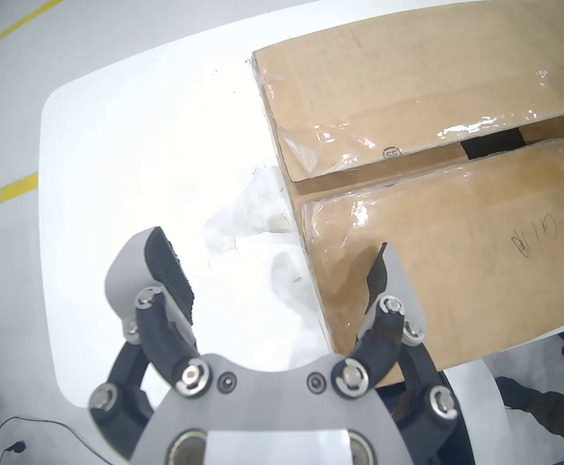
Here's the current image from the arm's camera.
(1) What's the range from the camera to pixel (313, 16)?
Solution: approx. 32.4 cm
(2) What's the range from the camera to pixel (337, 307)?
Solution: approx. 12.4 cm
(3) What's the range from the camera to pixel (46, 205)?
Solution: approx. 34.7 cm
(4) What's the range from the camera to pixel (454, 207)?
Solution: approx. 12.2 cm
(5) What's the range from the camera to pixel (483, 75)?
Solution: approx. 12.9 cm
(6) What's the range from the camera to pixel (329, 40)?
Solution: approx. 14.5 cm
